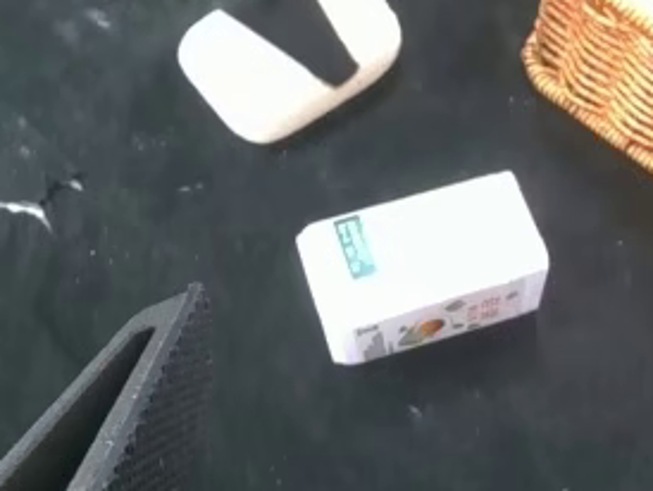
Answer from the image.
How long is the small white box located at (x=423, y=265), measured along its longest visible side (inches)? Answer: 3.2 in
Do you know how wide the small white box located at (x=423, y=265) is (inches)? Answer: 2.0 in
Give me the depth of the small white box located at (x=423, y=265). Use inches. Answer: 10.4 in
